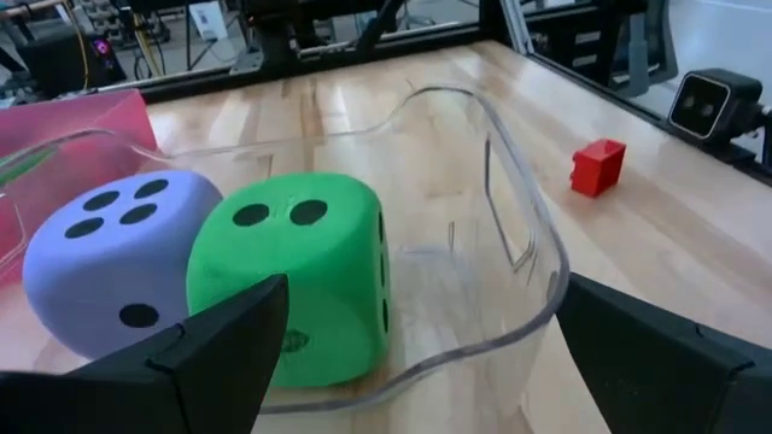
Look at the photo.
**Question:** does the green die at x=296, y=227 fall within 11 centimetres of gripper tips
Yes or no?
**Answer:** yes

